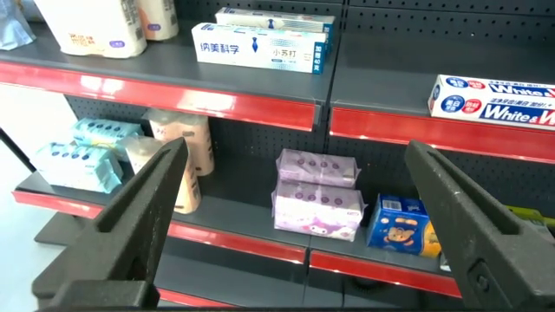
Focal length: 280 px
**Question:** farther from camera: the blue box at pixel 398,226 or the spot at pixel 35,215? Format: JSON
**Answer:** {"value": "spot at pixel 35,215"}

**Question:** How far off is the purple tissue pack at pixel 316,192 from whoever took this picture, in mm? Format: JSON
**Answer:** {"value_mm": 682}

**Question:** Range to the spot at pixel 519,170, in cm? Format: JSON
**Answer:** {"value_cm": 75.3}

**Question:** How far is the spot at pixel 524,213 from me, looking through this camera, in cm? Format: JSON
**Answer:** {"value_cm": 74.4}

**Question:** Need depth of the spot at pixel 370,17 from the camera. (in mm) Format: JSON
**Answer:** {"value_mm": 588}

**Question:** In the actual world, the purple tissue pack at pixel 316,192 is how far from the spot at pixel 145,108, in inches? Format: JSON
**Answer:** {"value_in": 23.9}

